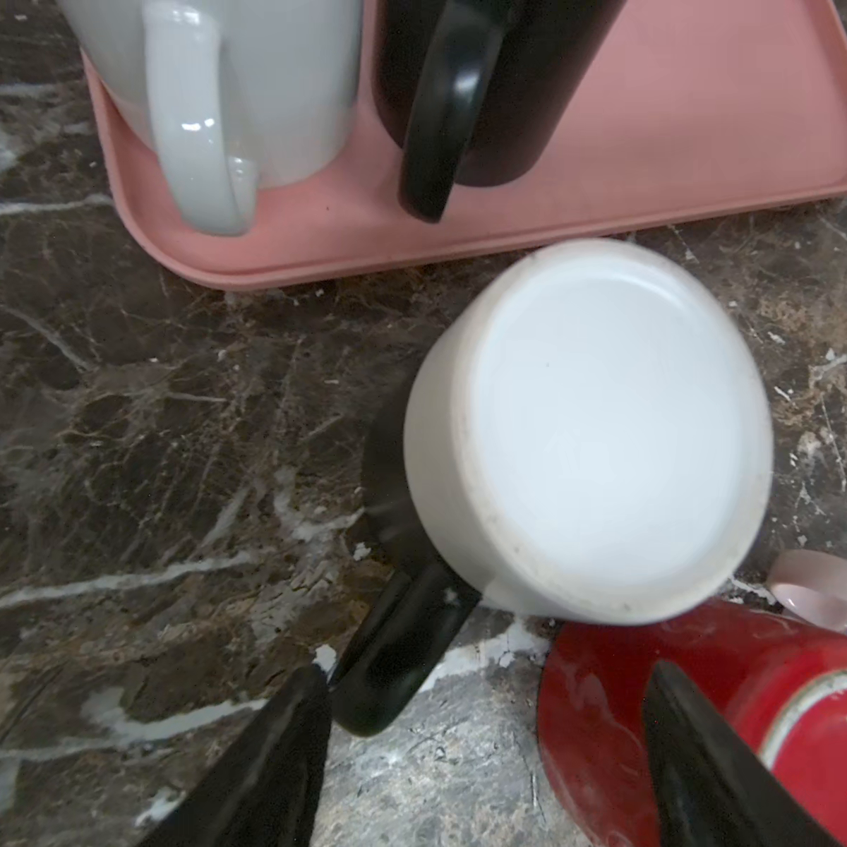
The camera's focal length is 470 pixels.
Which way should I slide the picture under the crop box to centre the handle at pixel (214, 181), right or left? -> right
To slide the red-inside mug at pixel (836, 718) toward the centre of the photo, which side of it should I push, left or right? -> right
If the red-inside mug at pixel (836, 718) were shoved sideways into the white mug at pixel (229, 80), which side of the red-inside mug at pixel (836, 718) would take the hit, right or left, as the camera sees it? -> left
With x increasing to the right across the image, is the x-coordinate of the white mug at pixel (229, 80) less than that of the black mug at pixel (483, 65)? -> yes
